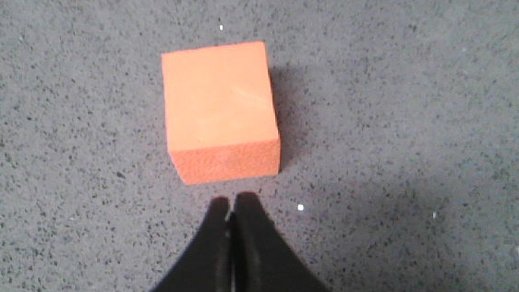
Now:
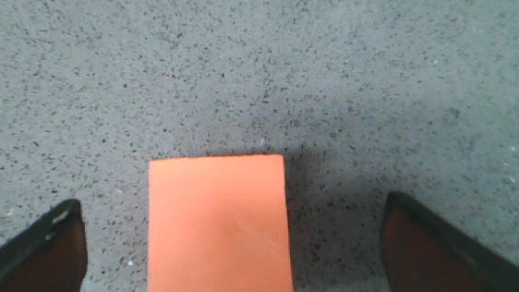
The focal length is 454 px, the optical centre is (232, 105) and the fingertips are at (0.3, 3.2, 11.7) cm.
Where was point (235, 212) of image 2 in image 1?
[229, 80]
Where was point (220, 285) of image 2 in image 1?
[220, 128]
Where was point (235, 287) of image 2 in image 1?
[232, 129]
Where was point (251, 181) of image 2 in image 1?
[240, 60]
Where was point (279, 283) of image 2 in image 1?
[266, 124]
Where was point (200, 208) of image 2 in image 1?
[203, 80]
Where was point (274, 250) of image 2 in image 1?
[261, 103]
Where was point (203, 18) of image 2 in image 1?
out of view
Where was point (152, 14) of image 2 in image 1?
out of view
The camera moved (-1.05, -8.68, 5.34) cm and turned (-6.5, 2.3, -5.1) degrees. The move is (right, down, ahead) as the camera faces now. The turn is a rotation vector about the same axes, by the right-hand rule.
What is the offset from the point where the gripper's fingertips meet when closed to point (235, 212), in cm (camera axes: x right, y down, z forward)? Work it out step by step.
Same point in image 1: (229, 80)
Lens distortion: small
Corrected for the turn = (229, 80) rotated by (6.5, -2.3, 5.1) degrees = (215, 27)
Shift in y = 27 - 212 = -185 px
Pixels from centre = 27 - 105 = -78 px
Depth = (focal length * move down - pixels from centre * move ahead) / shift = (454 * (-8.68) - (-78) * 5.34) / (-185) = (-3940.72 - (-416.52)) / (-185) = -3524.2 / (-185) = 19.0 cm
Right of the camera = (x - centre x) * depth / focal length = (235 - 232) * 19.0 / 454 = 0.1 cm
Down from the camera = (y - centre y) * depth / focal length = (212 - 105) * 19.0 / 454 = 4.5 cm
From the fingertips = (right, down, depth) - fingertips = (0.1, 4.5, 19.0) - (0.3, 3.2, 11.7) = (-0.2, 1.3, 7.3) cm
Between the fingers? no
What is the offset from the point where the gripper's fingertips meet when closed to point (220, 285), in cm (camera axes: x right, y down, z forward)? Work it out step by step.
Same point in image 1: (220, 128)
Lens distortion: small
Corrected for the turn = (220, 128) rotated by (6.5, -2.3, 5.1) degrees = (202, 75)
Shift in y = 75 - 285 = -210 px
Pixels from centre = 75 - 105 = -30 px
Depth = (focal length * move down - pixels from centre * move ahead) / shift = (454 * (-8.68) - (-30) * 5.34) / (-210) = (-3940.72 - (-160.2)) / (-210) = -3780.52 / (-210) = 18.0 cm
Right of the camera = (x - centre x) * depth / focal length = (220 - 232) * 18.0 / 454 = -0.5 cm
Down from the camera = (y - centre y) * depth / focal length = (285 - 105) * 18.0 / 454 = 7.1 cm
From the fingertips = (right, down, depth) - fingertips = (-0.5, 7.1, 18.0) - (0.3, 3.2, 11.7) = (-0.8, 3.9, 6.3) cm
Between the fingers? no
